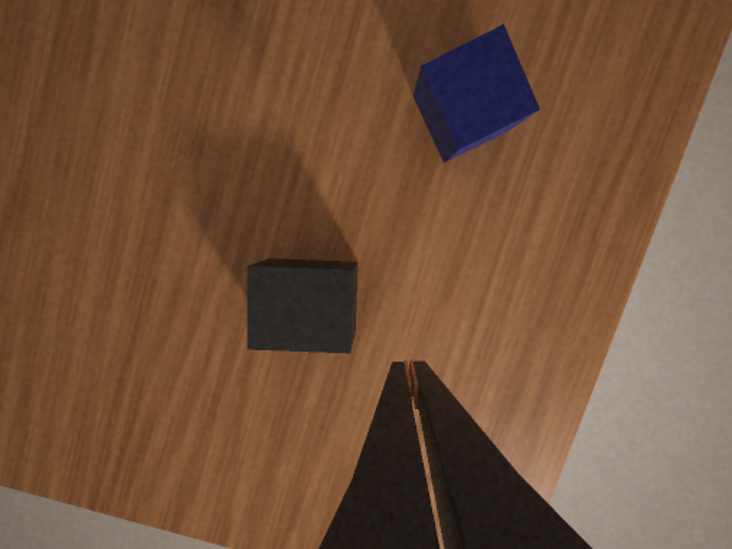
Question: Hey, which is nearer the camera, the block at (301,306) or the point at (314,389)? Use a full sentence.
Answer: In the comparison between the block at (301,306) and the point at (314,389), the closer to the camera is the block at (301,306).

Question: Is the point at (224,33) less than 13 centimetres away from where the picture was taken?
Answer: No

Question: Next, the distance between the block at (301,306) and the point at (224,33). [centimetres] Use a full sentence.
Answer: Measured in 3D, the distance from the block at (301,306) to the point at (224,33) is 14.3 centimetres.

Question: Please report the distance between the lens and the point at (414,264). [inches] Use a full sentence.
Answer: The estimated depth of the point at (414,264) from the camera is 7.6 inches.

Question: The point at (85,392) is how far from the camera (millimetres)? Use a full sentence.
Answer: In camera coordinates, the point at (85,392) has a depth of 213 millimetres.

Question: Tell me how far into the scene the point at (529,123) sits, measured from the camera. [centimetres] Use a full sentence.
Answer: The point at (529,123) sits 17.8 centimetres from the camera.

